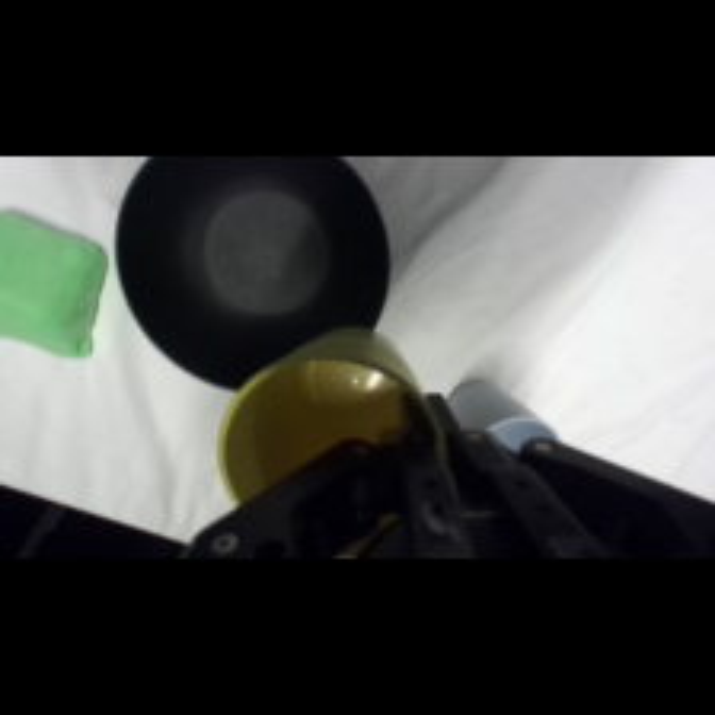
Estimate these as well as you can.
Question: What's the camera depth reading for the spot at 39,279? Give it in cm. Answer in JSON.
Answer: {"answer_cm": 27.6}

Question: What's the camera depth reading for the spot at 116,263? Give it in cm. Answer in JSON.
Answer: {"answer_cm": 24.8}

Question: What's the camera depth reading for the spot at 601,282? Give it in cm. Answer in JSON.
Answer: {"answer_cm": 33.8}

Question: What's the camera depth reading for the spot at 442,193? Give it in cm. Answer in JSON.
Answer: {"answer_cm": 29.9}

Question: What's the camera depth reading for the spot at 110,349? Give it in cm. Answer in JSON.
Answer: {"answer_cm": 32.6}

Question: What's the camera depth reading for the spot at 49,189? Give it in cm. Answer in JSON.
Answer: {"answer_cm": 27.7}

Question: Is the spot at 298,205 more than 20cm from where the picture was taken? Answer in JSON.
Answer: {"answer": true}

